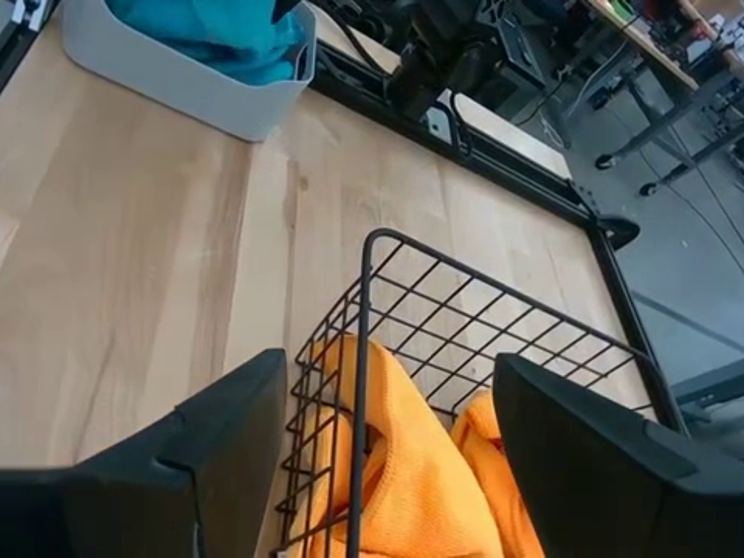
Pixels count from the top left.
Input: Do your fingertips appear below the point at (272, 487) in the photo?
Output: No.
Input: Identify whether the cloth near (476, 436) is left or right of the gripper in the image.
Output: Right.
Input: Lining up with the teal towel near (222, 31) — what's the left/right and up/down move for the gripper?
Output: 108mm left, 100mm up.
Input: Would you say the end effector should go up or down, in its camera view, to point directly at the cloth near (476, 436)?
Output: Down.
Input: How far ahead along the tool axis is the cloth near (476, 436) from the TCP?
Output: 198mm.
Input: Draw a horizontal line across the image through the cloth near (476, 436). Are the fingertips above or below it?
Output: Above.
